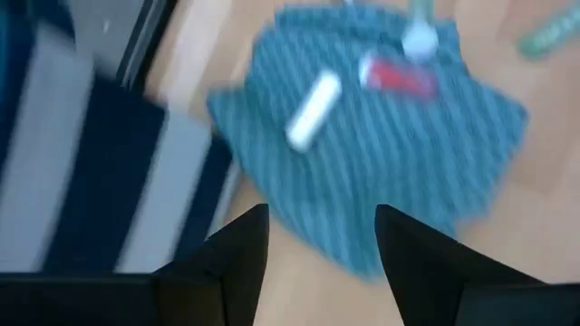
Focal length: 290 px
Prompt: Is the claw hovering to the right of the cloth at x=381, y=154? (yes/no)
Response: no

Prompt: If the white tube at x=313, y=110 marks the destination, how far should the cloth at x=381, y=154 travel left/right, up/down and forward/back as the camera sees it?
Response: left by 2.6 inches / up by 1.8 inches / forward by 0.5 inches

